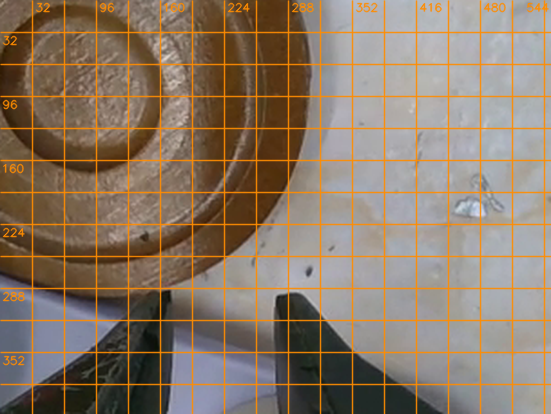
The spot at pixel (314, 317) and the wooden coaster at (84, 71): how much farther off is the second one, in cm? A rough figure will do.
About 5 cm.
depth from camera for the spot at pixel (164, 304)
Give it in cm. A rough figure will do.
About 13 cm.
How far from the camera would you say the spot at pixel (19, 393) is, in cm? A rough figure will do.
About 21 cm.
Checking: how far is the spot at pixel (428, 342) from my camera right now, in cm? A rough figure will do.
About 20 cm.
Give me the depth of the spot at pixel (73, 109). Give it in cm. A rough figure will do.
About 17 cm.
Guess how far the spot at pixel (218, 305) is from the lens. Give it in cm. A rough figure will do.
About 20 cm.
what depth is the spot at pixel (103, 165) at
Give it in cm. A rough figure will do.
About 18 cm.
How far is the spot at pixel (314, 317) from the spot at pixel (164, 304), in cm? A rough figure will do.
About 3 cm.
